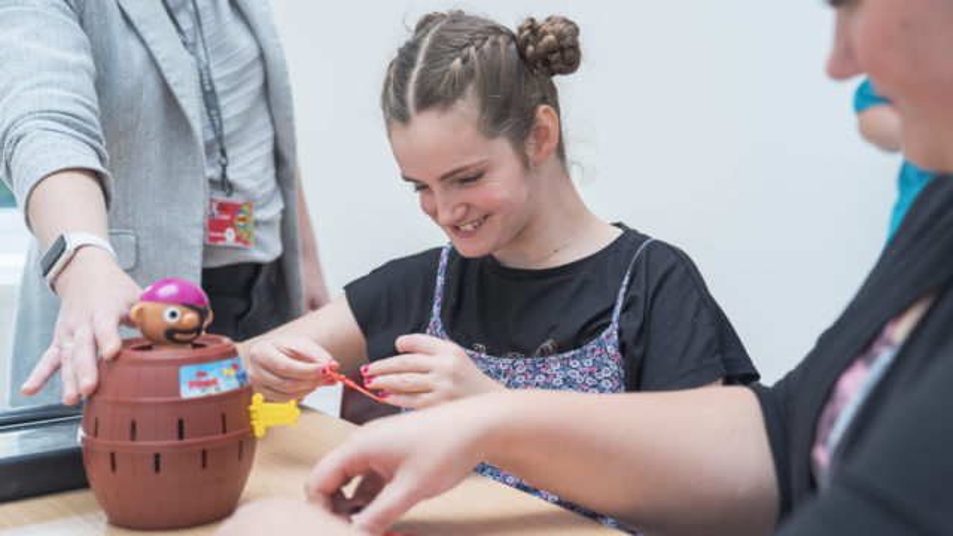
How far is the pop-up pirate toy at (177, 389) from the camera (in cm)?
69.4
